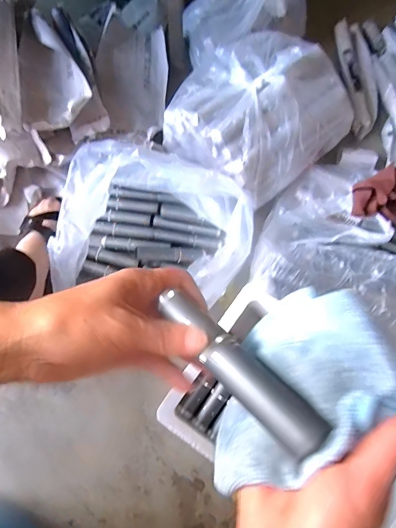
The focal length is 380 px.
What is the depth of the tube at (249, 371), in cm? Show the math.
Endpoints: (158, 303), (320, 448)
Actual size: about 14.2 cm
Apparent size = sqrt((320 - 158)^2 + (448 - 303)^2) = 217 px
Depth = focal length * actual size / apparent size = 380 * 14.2 / 217 = 24.9 cm
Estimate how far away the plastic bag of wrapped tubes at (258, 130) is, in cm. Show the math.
Endpoints: (314, 43), (226, 175)
Actual size: about 30.2 cm
Apparent size = sqrt((314 - 226)^2 + (175 - 43)^2) = 159 px
Depth = focal length * actual size / apparent size = 380 * 30.2 / 159 = 72.2 cm
